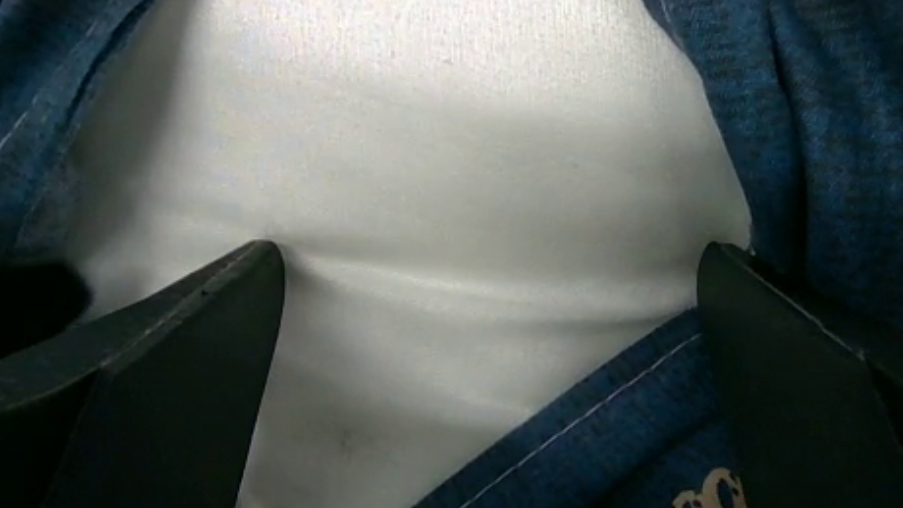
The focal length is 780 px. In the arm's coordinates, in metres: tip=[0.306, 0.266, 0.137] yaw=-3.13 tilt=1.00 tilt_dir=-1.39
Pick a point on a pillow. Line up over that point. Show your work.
Pillow: at (436, 114)
Where the gripper would land: (475, 247)
Offset right in the image ≈ -0.004 m
Offset up in the image ≈ 0.024 m
Image right, in the arm's axes = (cos(yaw), sin(yaw)) = (cos(-3.13), sin(-3.13)) = (-1.000, -0.012)
Image up, in the arm's axes = (-sin(yaw), cos(yaw)) = (0.012, -1.000)
Move = offset right × image right + offset up × image up = -0.004 × (-1.000, -0.012) + 0.024 × (0.012, -1.000) = (0.004, -0.024) m
New position = tip + move = (0.306, 0.266) + (0.004, -0.024) = (0.310, 0.242) m
Distance to move = √(0.004² + (-0.024)²) = 0.024 m
Lined up before moving (within 0.02 m)? 0.024 ≥ 0.02, so no
